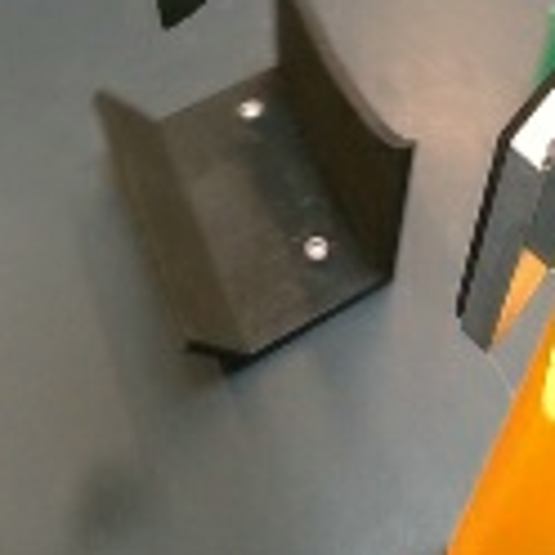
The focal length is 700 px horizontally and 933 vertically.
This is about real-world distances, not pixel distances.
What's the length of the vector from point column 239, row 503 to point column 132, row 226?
12.4 centimetres
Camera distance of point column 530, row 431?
15.6 centimetres
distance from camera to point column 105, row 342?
32.8 centimetres
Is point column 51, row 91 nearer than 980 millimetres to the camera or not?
yes
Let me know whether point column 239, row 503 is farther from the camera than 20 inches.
no
